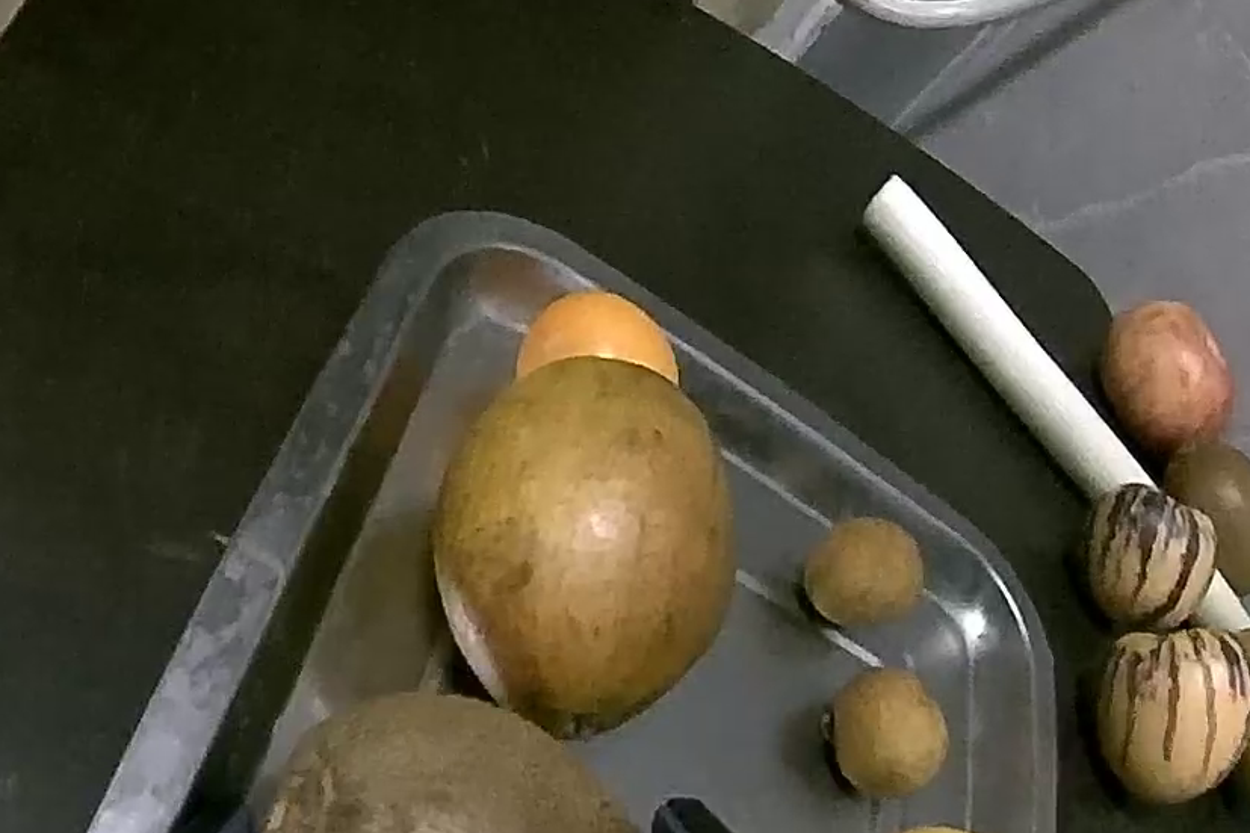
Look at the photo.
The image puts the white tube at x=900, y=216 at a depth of 355 millimetres.
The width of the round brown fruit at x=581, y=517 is 51 millimetres.
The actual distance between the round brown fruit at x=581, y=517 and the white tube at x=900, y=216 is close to 248 millimetres.
